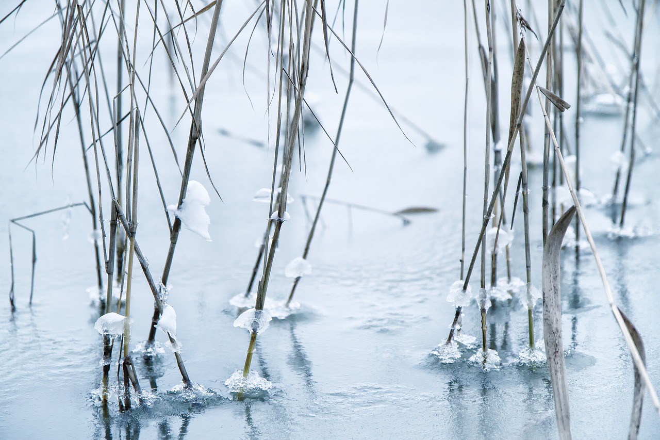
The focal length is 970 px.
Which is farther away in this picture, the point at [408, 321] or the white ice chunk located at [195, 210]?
point at [408, 321]
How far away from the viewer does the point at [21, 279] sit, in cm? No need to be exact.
142
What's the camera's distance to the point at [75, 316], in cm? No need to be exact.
131
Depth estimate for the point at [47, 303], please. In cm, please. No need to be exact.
135
